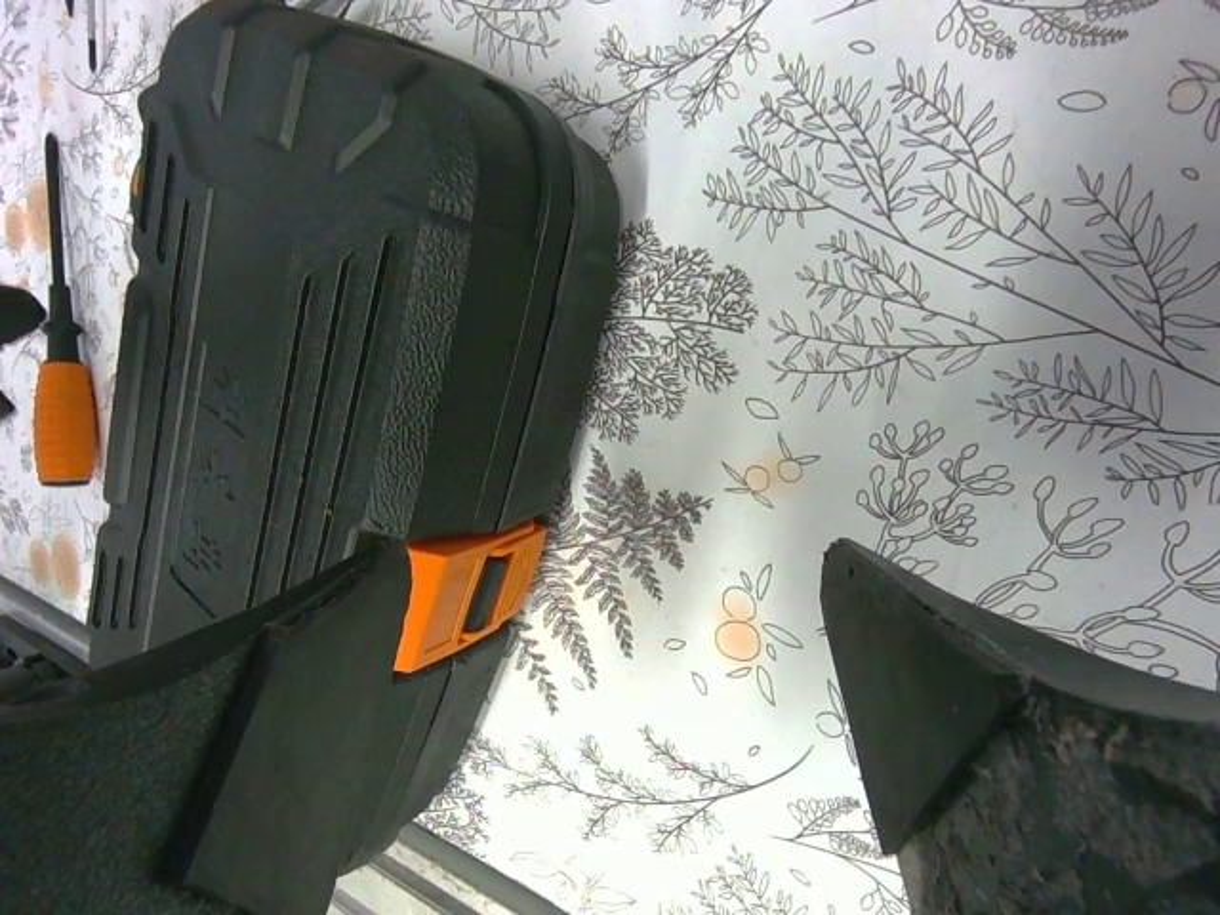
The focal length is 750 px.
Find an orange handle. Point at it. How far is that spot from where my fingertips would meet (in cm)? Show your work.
Where the fingertips would meet: at (613, 559), depth ≈ 14.9 cm
Orange handle: at (65, 410), depth ≈ 38.0 cm
Ahead = object depth - fingertip depth = 38.0 - 14.9 = 23.1 cm
Right of the fingertips ≈ -28.4 cm
Down from the fingertips ≈ -4.7 cm
Total distance = sqrt(ahead^2 + right^2 + down^2) = sqrt(23.1^2 + (-28.4)^2 + (-4.7)^2) = 36.9 cm
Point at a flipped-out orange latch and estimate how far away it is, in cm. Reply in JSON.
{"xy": [471, 582], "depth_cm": 19.4}
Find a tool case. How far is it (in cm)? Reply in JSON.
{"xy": [374, 237], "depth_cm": 16.0}
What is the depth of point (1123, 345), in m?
0.143
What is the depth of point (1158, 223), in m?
0.138
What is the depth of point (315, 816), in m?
0.104
